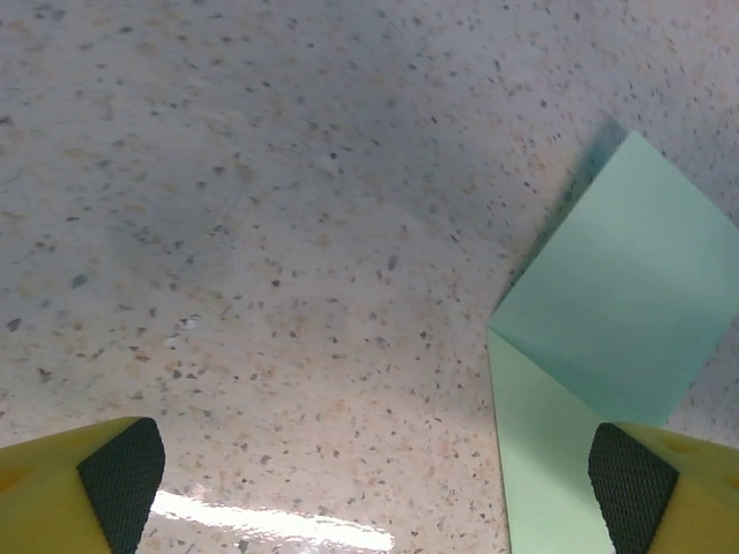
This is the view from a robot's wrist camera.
**Question:** How far does the arm still need to advance before the fingertips are even with the paper located at (601, 299) (centimeters)?
**Answer:** 10.4 centimeters forward.

**Question:** The paper located at (601, 299): left or right of the hand?
**Answer:** Right, no doubt.

